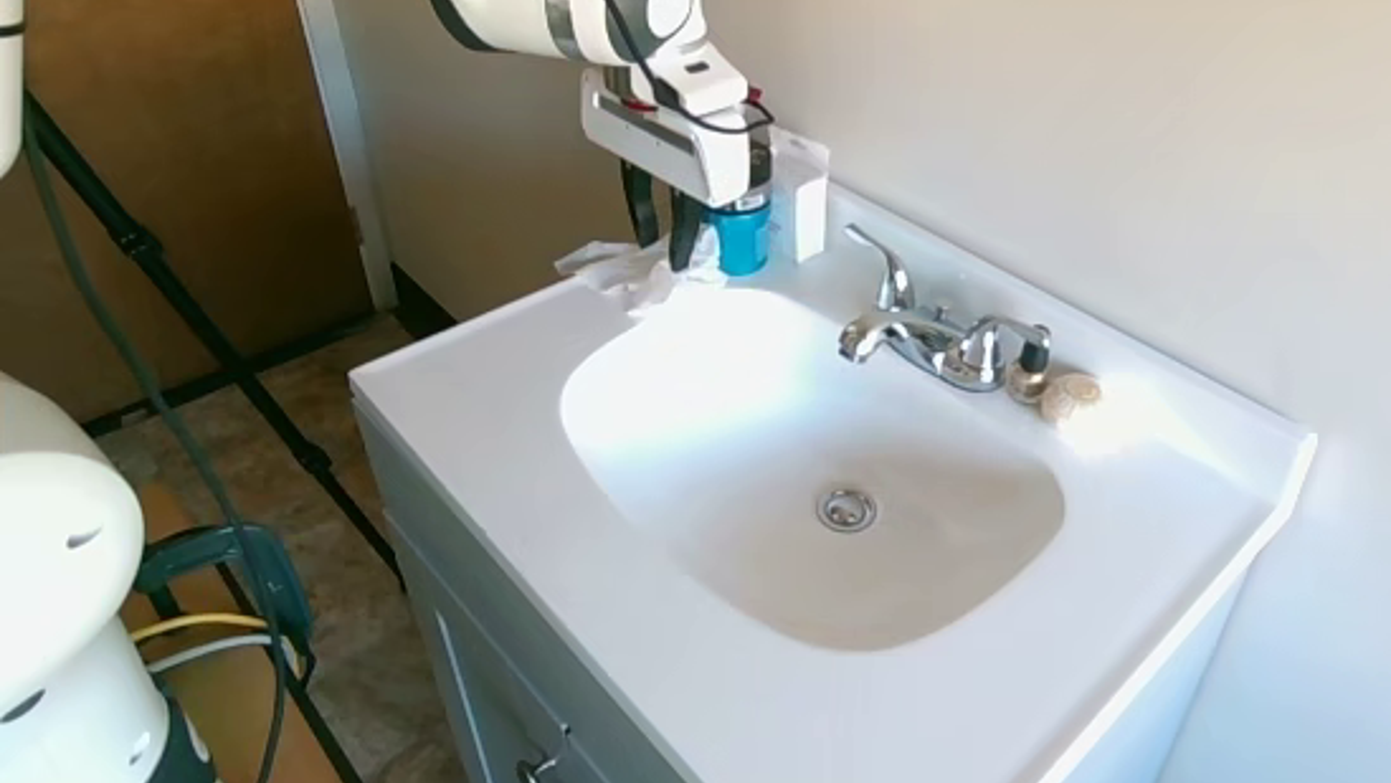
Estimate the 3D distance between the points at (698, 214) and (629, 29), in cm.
22.8
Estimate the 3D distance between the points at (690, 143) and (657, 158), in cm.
5.3
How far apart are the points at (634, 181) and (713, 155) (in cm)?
14.4
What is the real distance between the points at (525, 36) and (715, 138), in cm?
16.4
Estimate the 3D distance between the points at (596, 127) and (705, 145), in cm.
17.2
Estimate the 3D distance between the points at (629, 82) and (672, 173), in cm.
8.6
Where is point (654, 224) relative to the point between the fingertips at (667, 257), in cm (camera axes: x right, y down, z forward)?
-1.3, -3.1, 0.6
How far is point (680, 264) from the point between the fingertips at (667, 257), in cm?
3.5
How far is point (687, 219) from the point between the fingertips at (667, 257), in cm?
7.2
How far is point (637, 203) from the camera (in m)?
0.926
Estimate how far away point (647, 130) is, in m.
0.856
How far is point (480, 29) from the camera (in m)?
0.719
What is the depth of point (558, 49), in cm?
71.7
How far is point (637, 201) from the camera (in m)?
0.924
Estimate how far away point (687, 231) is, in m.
0.893
